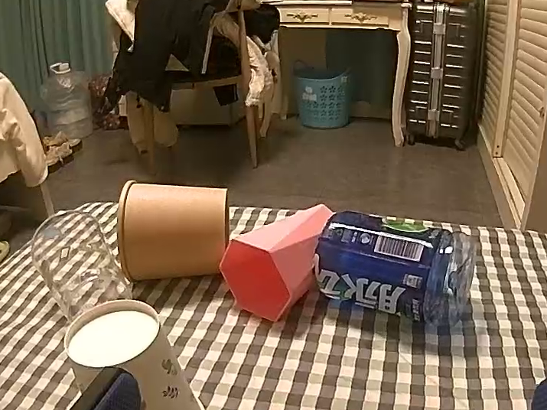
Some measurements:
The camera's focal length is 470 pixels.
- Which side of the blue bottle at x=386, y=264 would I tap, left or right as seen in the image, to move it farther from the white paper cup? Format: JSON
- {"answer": "left"}
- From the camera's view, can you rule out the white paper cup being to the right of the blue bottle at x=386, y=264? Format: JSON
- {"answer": "yes"}
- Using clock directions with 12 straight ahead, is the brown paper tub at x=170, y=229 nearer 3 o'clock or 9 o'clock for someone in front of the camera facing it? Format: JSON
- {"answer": "3 o'clock"}
